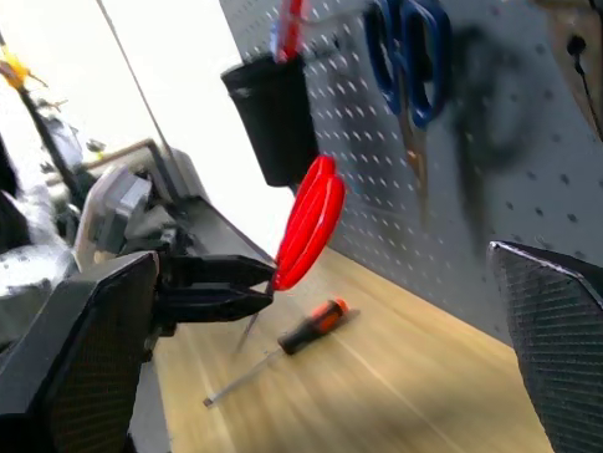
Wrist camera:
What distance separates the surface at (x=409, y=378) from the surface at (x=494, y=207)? 180mm
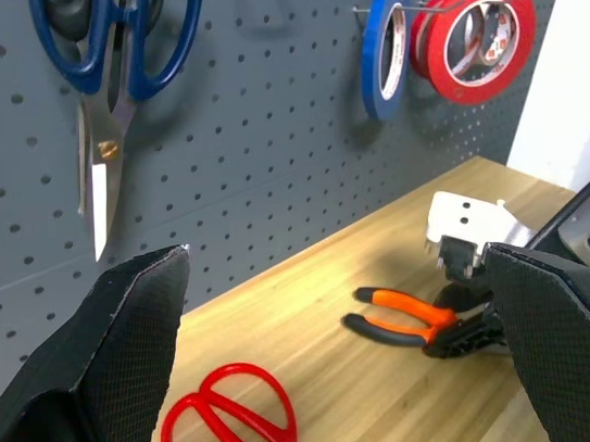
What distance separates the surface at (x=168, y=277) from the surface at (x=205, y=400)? 256mm
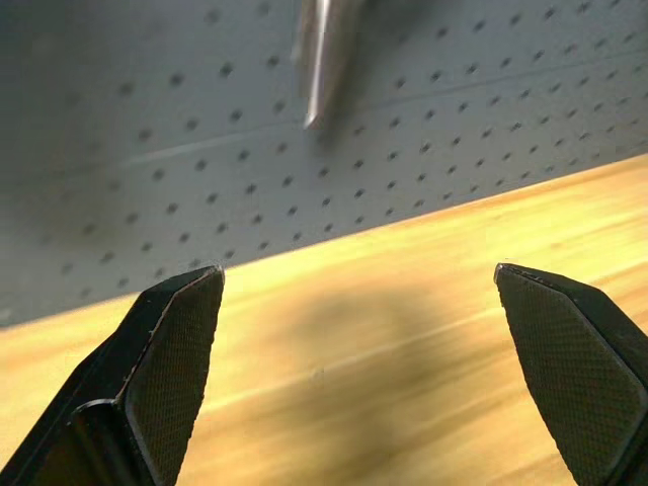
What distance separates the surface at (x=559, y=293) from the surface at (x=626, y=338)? 15mm
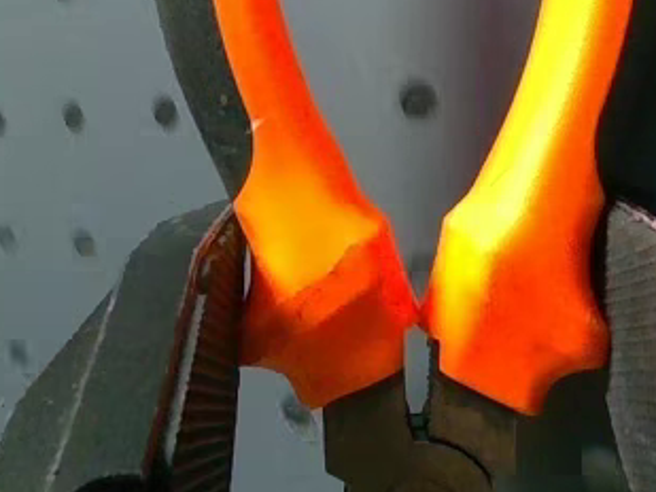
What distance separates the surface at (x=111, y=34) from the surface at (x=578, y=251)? 96mm
